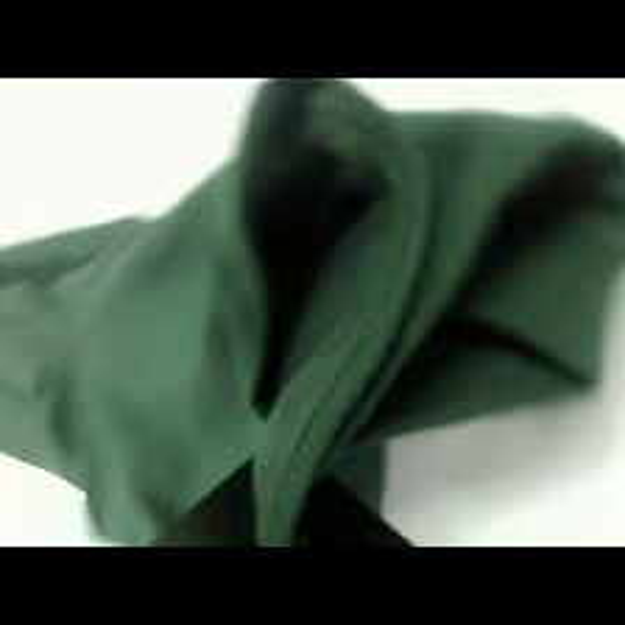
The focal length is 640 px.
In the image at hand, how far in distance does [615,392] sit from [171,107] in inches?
8.64

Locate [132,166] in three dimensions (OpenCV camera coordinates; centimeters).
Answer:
(-7.0, -9.2, 32.2)

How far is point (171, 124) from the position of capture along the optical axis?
0.292 metres

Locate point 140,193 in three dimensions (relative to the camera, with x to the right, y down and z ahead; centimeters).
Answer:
(-6.5, -7.7, 31.9)

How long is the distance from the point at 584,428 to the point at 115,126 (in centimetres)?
26.5

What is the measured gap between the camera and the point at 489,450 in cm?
19.2

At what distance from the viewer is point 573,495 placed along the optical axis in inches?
6.81

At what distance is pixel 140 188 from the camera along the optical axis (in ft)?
1.047

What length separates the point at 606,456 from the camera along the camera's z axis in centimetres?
16.6

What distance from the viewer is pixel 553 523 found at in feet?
0.583

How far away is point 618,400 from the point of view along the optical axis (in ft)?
0.535

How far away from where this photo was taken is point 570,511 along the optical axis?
0.174 m

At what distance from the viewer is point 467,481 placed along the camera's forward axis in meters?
0.199

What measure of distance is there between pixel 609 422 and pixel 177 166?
20.9cm

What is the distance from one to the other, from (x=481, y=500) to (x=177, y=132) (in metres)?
0.203

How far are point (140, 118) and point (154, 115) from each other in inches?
0.51

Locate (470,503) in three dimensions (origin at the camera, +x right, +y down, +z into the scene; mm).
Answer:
(62, 49, 199)
